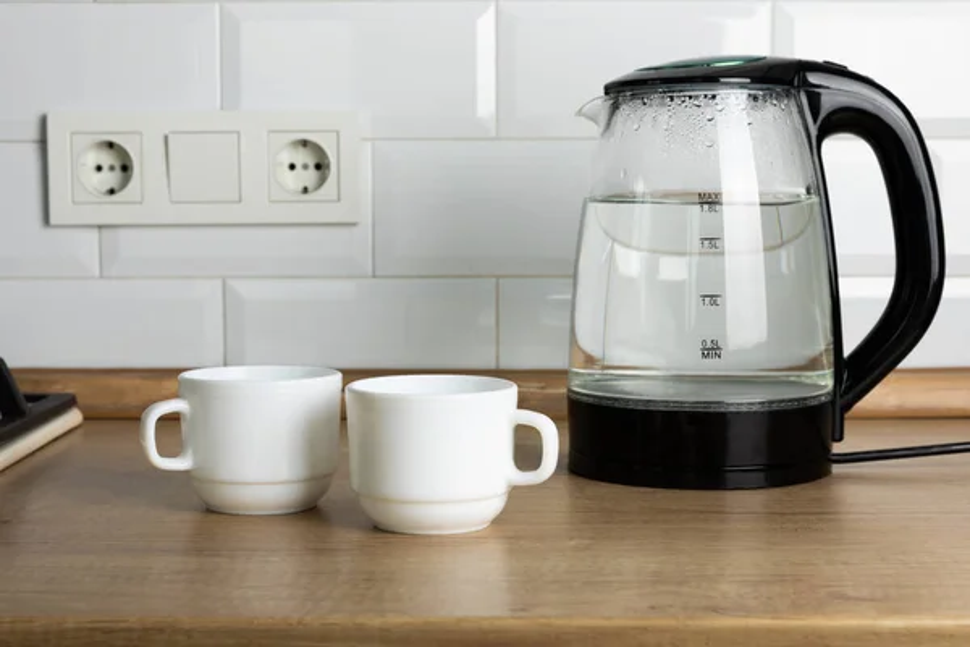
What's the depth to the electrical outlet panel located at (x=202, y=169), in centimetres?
About 129.3 centimetres.
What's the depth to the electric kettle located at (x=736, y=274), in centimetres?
About 105.6 centimetres.
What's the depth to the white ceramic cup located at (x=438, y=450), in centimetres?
About 93.2 centimetres.
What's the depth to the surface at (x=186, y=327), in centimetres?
About 131.3 centimetres.
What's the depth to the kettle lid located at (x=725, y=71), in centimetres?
About 104.5 centimetres.
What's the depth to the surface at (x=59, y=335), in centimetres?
About 131.7 centimetres.
